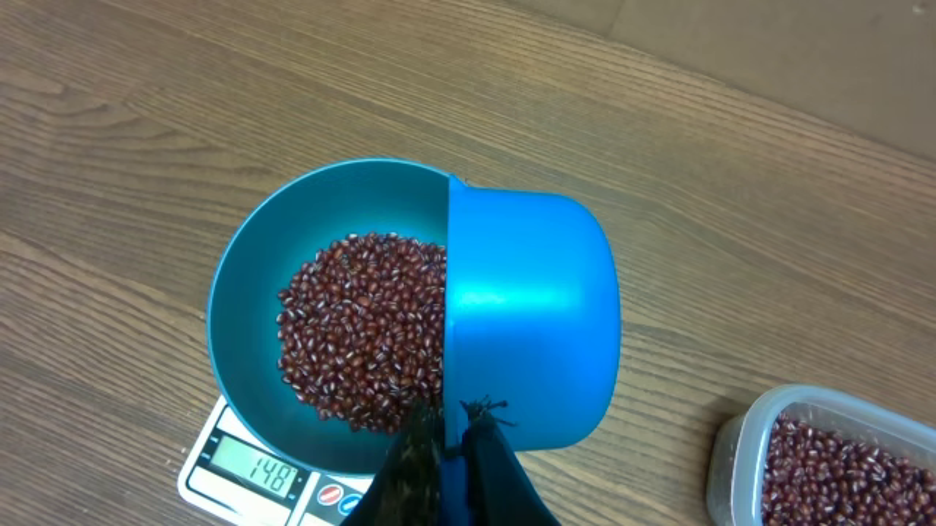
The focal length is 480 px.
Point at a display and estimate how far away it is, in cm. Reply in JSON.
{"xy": [239, 459], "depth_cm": 29.1}
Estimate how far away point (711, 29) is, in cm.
40.4
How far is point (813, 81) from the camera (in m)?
0.410
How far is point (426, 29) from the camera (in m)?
0.433
